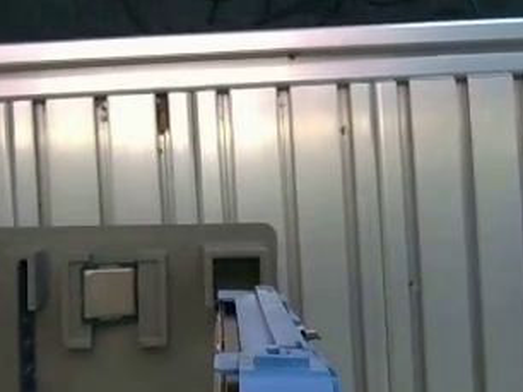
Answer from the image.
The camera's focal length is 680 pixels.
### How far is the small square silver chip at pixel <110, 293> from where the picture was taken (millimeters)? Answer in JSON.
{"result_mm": 422}

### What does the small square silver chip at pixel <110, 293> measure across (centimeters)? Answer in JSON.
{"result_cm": 3.3}

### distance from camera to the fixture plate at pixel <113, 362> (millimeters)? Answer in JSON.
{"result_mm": 431}

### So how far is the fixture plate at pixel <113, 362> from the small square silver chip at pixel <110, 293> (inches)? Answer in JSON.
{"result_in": 1.8}

